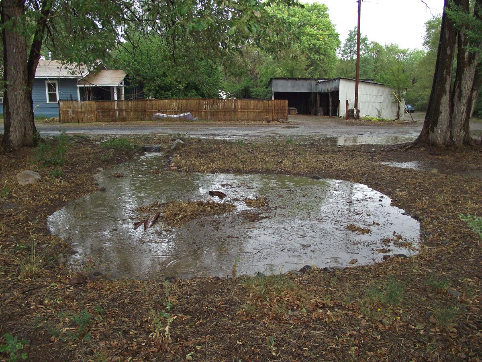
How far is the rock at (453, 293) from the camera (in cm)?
352.0
